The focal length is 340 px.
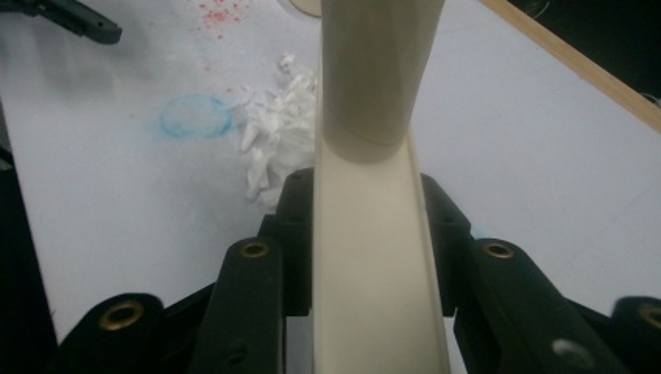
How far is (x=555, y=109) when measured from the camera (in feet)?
1.07

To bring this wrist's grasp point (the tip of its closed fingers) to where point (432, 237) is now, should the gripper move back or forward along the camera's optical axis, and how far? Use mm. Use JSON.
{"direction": "back", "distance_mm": 31}

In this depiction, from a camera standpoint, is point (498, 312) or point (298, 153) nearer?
point (498, 312)

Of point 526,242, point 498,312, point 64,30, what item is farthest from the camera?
point 64,30

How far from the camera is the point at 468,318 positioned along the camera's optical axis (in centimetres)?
7.1

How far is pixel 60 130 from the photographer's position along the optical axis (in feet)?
0.70

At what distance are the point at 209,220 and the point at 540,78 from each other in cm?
35.5

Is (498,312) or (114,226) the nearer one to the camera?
(498,312)

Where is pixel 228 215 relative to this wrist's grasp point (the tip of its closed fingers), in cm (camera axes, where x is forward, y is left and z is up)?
(8.8, 6.9, -1.1)

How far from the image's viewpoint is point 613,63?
1415 mm

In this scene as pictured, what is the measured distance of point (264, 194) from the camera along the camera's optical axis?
0.21 meters

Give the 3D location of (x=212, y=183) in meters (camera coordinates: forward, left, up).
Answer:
(0.211, 0.073, 0.002)

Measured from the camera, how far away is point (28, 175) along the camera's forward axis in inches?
7.58

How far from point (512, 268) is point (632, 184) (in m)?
0.31

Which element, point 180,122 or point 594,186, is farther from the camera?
point 594,186

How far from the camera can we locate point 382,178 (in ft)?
0.30

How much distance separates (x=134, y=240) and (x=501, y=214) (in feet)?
0.77

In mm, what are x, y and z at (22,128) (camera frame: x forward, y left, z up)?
(209, 191, 36)

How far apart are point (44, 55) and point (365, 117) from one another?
0.919 ft

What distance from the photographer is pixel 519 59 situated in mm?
367

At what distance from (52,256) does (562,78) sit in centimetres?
45.9

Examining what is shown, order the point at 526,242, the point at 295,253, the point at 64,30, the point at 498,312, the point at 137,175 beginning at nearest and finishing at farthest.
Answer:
the point at 498,312 → the point at 295,253 → the point at 137,175 → the point at 526,242 → the point at 64,30

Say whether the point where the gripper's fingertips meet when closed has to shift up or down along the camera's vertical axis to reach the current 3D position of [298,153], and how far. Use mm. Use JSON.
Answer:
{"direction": "up", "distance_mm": 29}

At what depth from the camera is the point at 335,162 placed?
0.09 metres

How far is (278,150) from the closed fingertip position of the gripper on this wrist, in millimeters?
131

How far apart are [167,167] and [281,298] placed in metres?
0.18

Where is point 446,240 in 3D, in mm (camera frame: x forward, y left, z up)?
(81, -28, -13)
